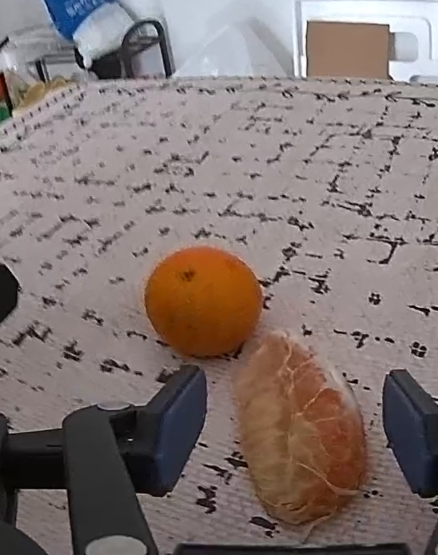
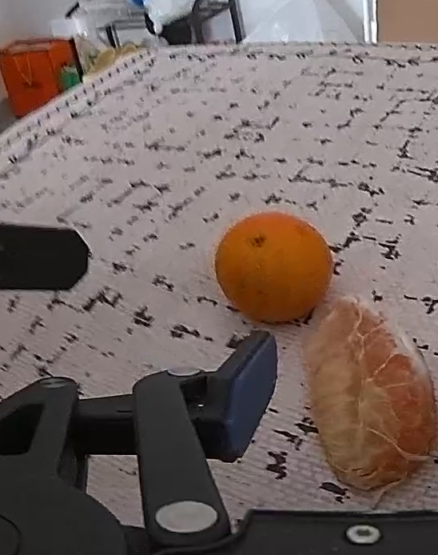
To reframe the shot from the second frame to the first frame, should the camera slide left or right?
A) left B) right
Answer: B)
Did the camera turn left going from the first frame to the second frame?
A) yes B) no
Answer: A)
